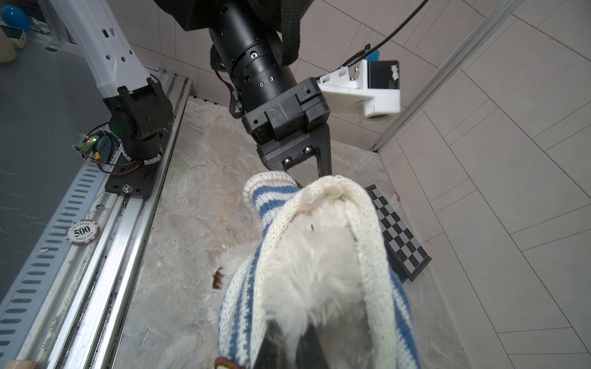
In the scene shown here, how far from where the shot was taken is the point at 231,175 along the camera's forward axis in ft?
1.66

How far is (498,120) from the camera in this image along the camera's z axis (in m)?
0.52

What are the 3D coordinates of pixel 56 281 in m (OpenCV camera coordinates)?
(-0.322, 0.108, 0.292)

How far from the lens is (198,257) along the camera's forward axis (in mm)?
382

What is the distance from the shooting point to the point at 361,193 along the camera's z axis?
10.2cm

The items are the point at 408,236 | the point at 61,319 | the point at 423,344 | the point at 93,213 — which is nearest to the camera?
the point at 61,319

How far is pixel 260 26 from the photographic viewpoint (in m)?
0.18

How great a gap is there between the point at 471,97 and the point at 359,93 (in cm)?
64.1

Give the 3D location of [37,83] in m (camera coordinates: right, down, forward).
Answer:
(-0.515, -0.227, 0.434)

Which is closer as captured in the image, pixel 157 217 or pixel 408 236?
pixel 157 217

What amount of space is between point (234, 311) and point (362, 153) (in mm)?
800

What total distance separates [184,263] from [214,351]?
141 millimetres

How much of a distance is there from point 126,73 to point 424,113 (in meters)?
0.83

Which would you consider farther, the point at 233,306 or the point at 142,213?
the point at 142,213

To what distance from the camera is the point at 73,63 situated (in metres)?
0.49

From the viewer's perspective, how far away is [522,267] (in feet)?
1.48

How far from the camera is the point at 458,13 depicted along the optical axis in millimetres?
553

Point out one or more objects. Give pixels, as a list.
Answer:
- teddy bear [319, 268]
